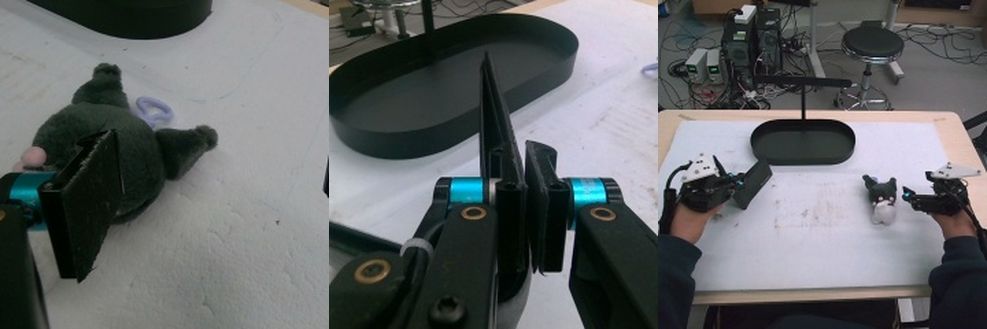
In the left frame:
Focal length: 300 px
How far is pixel (54, 35) from me, looking through this camera?
a) 27.5 cm b) 17.9 cm
Answer: a)
quick q: pixel (55, 188) under 6 cm from the cam?
a) No b) Yes
Answer: a)
Length of the straight line joining the plush near (136, 147) and pixel (55, 188)?
a) 4.0 cm b) 7.5 cm c) 2.1 cm d) 14.1 cm
Answer: b)
Depth to the plush near (136, 147), please.
a) 14.6 cm b) 7.4 cm
Answer: a)
Need the farther of pixel (161, 184) and pixel (214, 106) from the camera.
a) pixel (161, 184) b) pixel (214, 106)
Answer: b)
